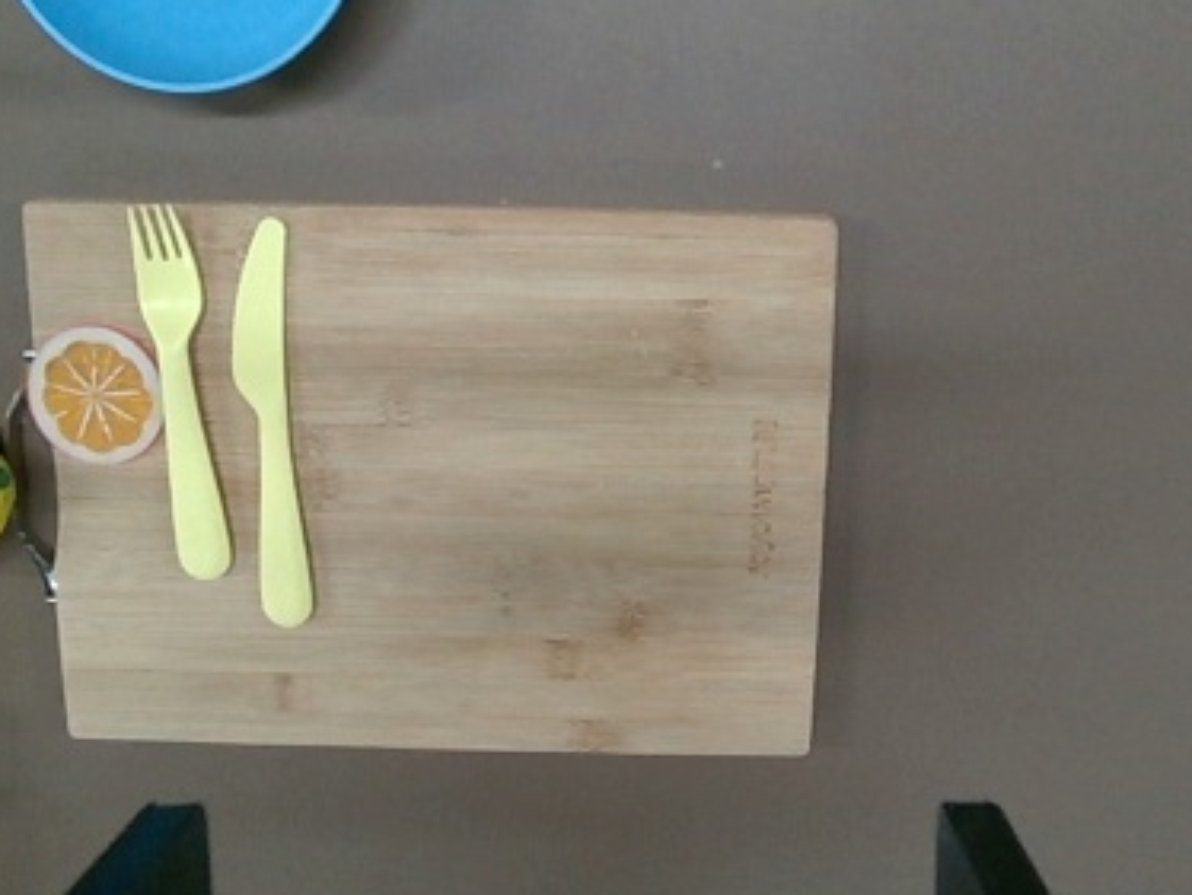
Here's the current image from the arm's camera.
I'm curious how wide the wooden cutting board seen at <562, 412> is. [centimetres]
32.2 centimetres
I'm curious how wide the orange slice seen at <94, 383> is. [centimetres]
5.3 centimetres
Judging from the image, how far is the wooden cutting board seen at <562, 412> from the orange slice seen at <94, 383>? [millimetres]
193 millimetres
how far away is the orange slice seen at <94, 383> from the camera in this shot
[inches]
19.9 inches
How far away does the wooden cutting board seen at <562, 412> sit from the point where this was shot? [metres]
0.512 metres
